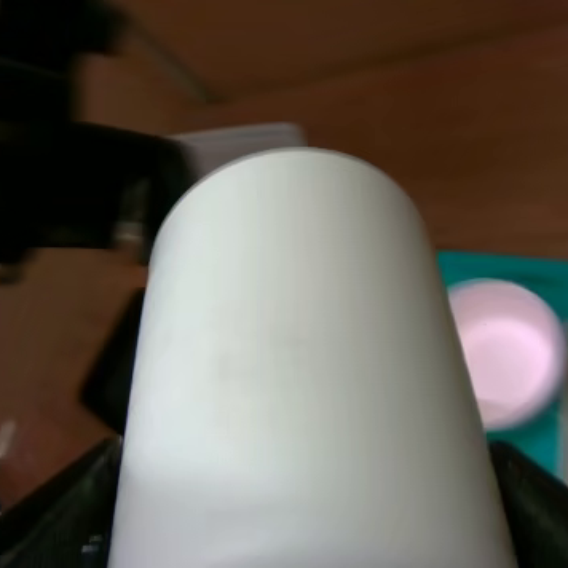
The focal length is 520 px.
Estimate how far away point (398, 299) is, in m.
0.090
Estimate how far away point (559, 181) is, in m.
0.511
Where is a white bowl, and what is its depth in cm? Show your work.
Location: (508, 323)
Edges: (497, 281), (533, 415)
Span in pixels = √((533 - 497)² + (415 - 281)²) = 139 px
Real span ≈ 11.5 cm
Depth = focal length · real span / span in pixels = 520 · 11.5 / 139 = 43.0 cm
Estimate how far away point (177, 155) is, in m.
0.258
